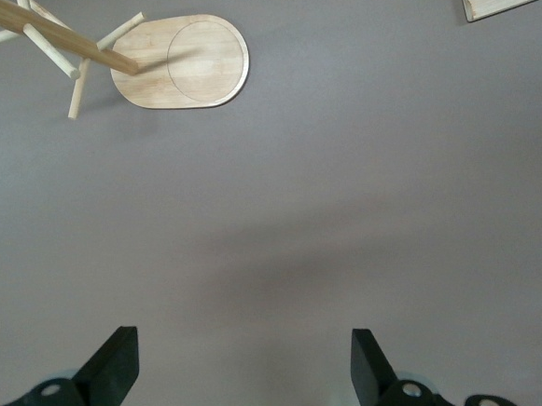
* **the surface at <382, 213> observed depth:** 587 mm
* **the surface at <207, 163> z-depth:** 587 mm
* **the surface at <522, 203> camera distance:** 573 mm
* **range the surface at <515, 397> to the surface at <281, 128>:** 619 mm
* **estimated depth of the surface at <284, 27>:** 543 mm
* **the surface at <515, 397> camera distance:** 634 mm
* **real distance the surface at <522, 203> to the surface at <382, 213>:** 222 mm
